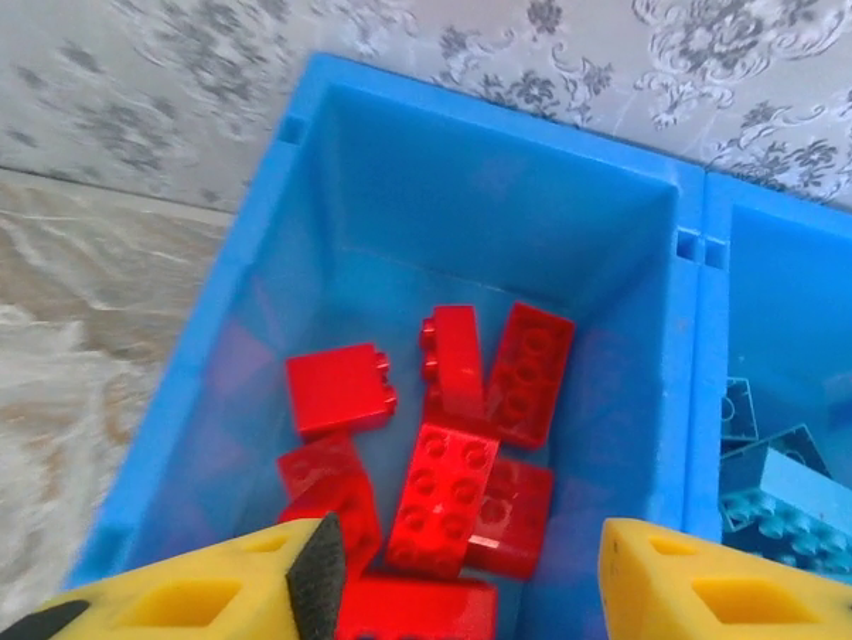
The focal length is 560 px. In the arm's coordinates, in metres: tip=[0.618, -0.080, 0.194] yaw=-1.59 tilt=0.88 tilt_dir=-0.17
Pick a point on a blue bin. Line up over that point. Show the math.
Blue bin: pixel (404, 197)
Where the gripper would land: (405, 570)
Gap right in the picture ≈ -0.010 m
Gap up in the picture ≈ 0.150 m
Picture right, in the arm's axes = (cos(yaw), sin(yaw)) = (cos(-1.59), sin(-1.59)) = (-0.019, -1.000)
Picture up, in the arm's axes = (-sin(yaw), cos(yaw)) = (1.000, -0.019)
Move = gap right × picture right + gap up × picture up = -0.010 × (-0.019, -1.000) + 0.150 × (1.000, -0.019) = (0.150, 0.007) m
New position = tip + move = (0.618, -0.080) + (0.150, 0.007) = (0.768, -0.073) m
Distance to move = √(0.150² + 0.007²) = 0.150 m
Already lined up (within 0.02 m)? 0.150 ≥ 0.02, so no
